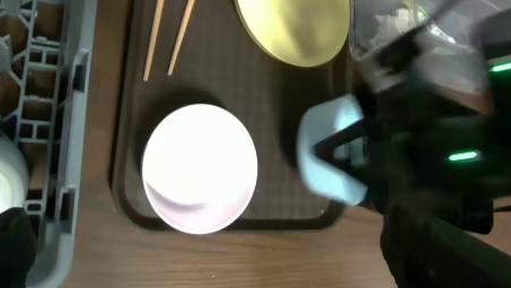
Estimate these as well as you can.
what's the side-to-side gap from the fingers to the black tray located at (x=228, y=76)
Something like 3.1 centimeters to the right.
how much distance between gripper fingers and the white bowl located at (x=201, y=156)
29.4 centimeters away.
Along the approach direction, how far must the gripper still advance to reach the black tray located at (x=228, y=76)?
Approximately 32.1 centimeters.
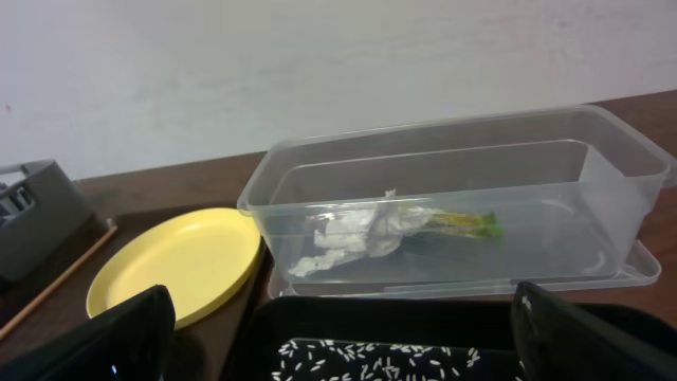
what's the side-to-side gap from the fingers to the plate located at (x=191, y=255)
Something like 17.1 centimeters to the left.
Along the approach direction, how far must the gripper still advance to reach the plate located at (x=191, y=255)?
Approximately 26.1 centimeters.
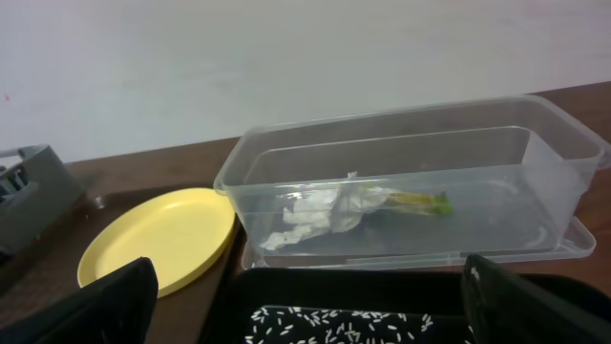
what's the side-to-side gap from the fingers to the plate located at (x=173, y=230)
Something like 17.1 centimeters to the left.
Along the approach direction, how far must the gripper still advance to reach the plate located at (x=173, y=230)?
Approximately 26.1 centimeters.
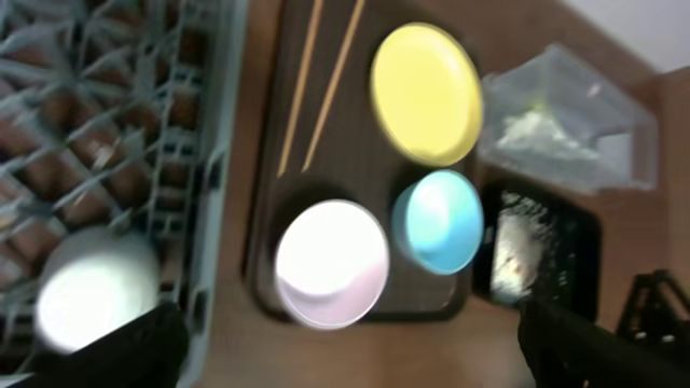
what's the side-to-side gap from the fingers to the pale blue bowl located at (x=437, y=210)
Something like 11.8 centimeters to the right.
Along the approach direction, how far must the gripper still advance to reach the pale blue bowl located at (x=437, y=210)?
Approximately 33.2 centimeters.
